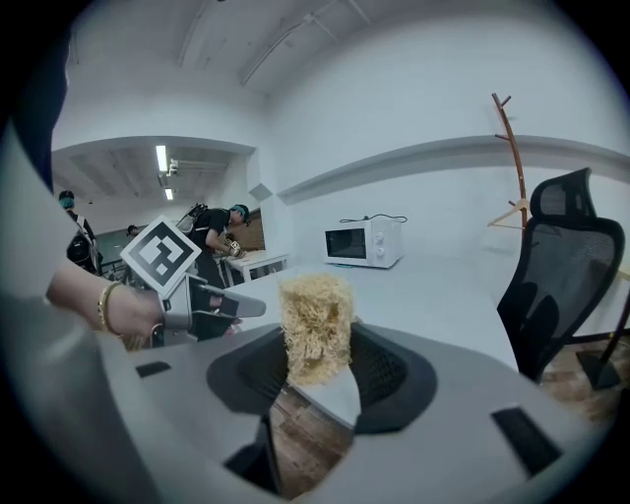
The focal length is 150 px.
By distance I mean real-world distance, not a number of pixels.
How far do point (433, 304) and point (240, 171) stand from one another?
3.294m

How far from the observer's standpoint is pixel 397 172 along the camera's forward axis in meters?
0.948

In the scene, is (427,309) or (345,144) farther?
(345,144)

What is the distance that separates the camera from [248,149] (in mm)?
1588

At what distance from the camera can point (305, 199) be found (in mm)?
1618

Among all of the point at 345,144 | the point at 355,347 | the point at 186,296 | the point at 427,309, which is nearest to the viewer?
the point at 355,347

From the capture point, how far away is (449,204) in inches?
29.84

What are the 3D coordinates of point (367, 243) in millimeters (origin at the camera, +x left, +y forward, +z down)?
(-247, 723, -33)

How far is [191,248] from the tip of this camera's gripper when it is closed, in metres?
0.143

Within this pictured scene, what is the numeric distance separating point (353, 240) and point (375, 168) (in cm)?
70.2

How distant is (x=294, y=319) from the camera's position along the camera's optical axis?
0.315 feet

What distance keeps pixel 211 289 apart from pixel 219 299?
0.054ft

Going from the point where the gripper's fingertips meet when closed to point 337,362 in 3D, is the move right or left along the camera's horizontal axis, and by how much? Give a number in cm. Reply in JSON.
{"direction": "right", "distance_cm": 2.1}

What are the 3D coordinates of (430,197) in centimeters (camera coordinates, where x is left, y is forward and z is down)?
(-75.7, 83.1, -35.6)

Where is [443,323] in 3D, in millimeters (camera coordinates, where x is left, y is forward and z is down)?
(-290, 262, 170)

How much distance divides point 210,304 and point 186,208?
601.5 centimetres

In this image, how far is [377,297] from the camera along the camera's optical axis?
0.449m

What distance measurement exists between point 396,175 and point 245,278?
59.71 inches

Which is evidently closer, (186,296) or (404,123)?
(186,296)

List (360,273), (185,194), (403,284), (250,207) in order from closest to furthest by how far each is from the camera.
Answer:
(403,284) < (360,273) < (250,207) < (185,194)

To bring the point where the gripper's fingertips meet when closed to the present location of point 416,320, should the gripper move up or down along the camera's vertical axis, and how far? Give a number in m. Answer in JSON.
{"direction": "down", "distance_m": 0.118}

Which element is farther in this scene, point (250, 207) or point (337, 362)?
point (250, 207)

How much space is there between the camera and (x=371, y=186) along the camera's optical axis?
1.103m

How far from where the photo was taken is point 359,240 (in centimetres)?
75.7

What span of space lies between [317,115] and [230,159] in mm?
2674

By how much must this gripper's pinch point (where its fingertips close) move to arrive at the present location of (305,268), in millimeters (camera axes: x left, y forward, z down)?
(72, 810, 60)

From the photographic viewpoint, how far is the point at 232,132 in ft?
4.448
